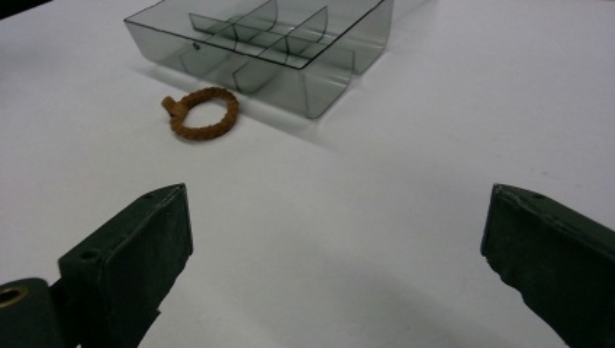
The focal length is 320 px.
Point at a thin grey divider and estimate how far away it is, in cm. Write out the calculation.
Pixel: (283, 51)
Edges: (148, 59), (376, 59)
Apparent size = 376 - 148 = 228 px
Physical size ≈ 19.7 cm
Depth = focal length * physical size / apparent size = 320 * 19.7 / 228 = 27.6 cm
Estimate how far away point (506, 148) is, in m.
0.181
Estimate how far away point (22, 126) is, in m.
0.248
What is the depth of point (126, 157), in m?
0.210
